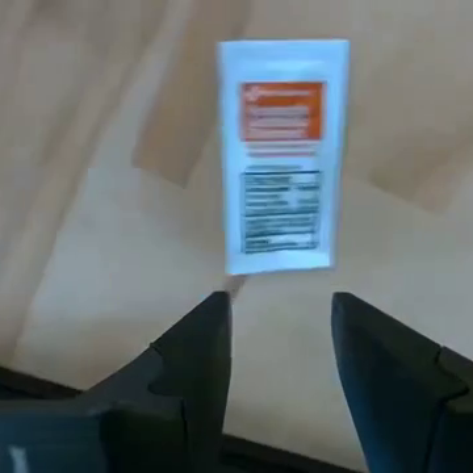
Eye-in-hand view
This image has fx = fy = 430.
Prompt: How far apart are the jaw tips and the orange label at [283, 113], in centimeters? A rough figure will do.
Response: Roughly 5 centimeters.

